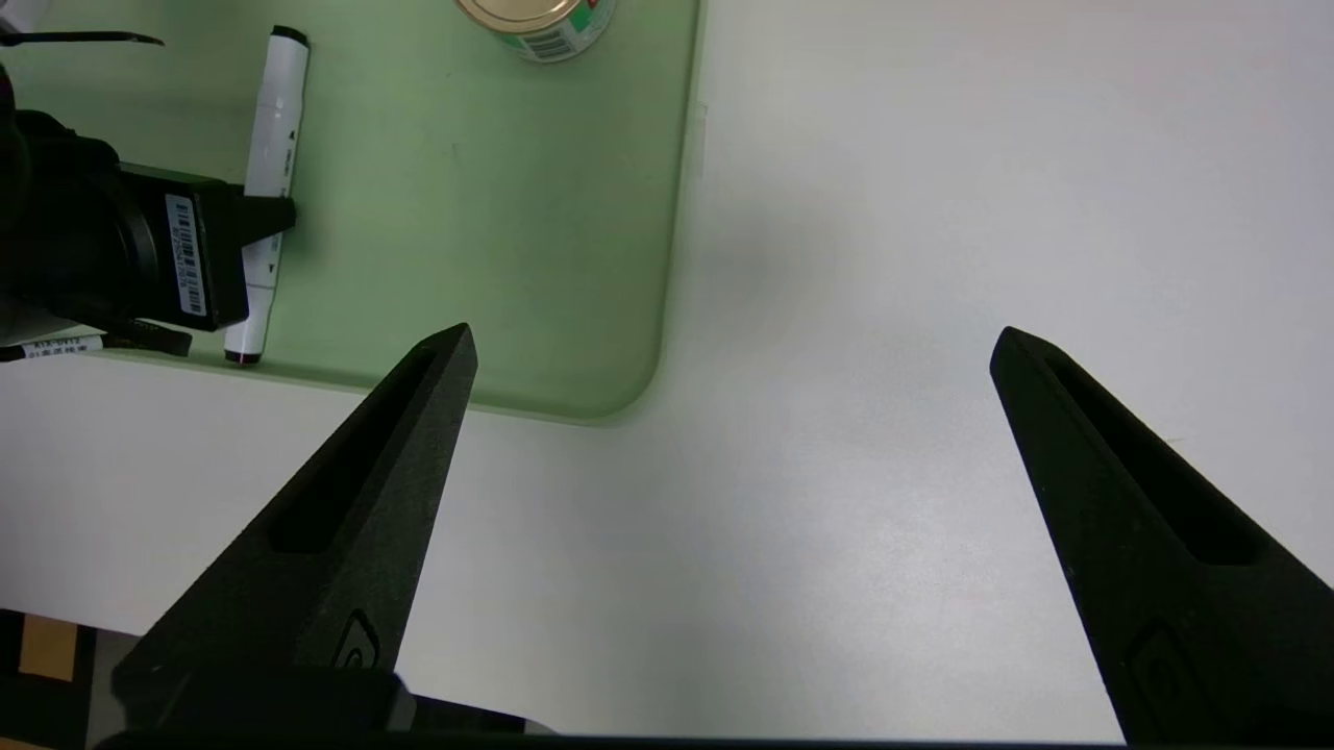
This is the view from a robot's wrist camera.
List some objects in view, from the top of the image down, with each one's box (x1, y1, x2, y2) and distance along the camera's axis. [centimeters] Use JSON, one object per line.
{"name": "green tray", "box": [4, 0, 699, 420], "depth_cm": 30.0}
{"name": "white marker", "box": [224, 26, 308, 366], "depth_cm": 30.7}

